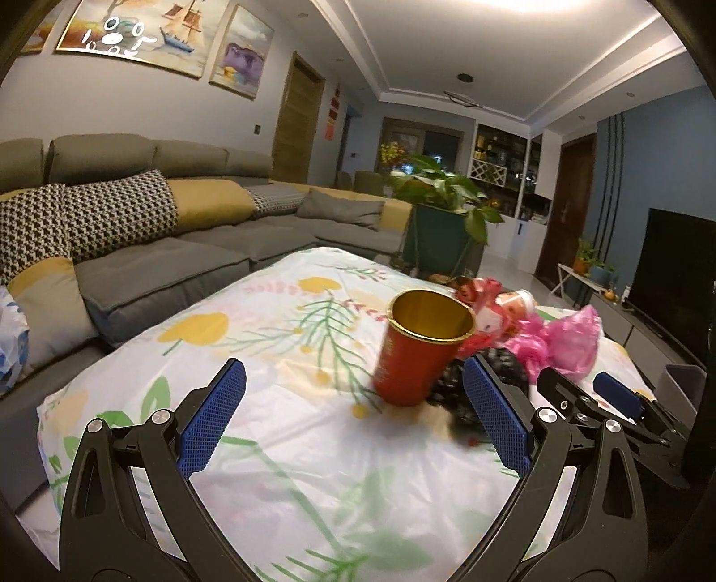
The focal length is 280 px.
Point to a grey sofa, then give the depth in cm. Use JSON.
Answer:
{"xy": [157, 246], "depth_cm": 89.2}

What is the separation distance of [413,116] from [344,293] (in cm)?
504.1

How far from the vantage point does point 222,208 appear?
4.422 ft

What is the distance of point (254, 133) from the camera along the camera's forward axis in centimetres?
207.8

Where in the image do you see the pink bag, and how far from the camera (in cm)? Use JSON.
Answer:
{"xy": [564, 344], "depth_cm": 25.1}

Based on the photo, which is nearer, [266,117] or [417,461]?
[417,461]

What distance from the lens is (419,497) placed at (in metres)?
0.133

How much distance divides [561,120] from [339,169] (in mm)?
3866

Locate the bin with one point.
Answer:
[680, 384]

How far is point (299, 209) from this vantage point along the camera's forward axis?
2079mm

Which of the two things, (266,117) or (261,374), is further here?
(266,117)

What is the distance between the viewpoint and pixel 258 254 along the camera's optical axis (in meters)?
1.101

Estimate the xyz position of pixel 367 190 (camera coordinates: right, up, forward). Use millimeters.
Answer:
(125, 1081, 2880)

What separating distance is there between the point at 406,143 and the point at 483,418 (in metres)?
5.168

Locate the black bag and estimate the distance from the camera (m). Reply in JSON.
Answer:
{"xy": [452, 389], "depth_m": 0.217}

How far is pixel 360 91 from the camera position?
12.101 ft

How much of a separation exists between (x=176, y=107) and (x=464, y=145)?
4504 mm

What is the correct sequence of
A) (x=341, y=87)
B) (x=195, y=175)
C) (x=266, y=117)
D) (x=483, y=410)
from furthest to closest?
(x=341, y=87) → (x=266, y=117) → (x=195, y=175) → (x=483, y=410)

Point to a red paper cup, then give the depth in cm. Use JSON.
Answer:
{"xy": [420, 349], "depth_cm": 17.4}

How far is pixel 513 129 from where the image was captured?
3.637 meters

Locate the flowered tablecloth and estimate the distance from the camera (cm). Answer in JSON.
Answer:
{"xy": [268, 340], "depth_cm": 24.7}

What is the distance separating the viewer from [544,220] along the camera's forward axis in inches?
142.02

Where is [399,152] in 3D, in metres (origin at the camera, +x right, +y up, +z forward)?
(0.595, 1.857, 3.375)
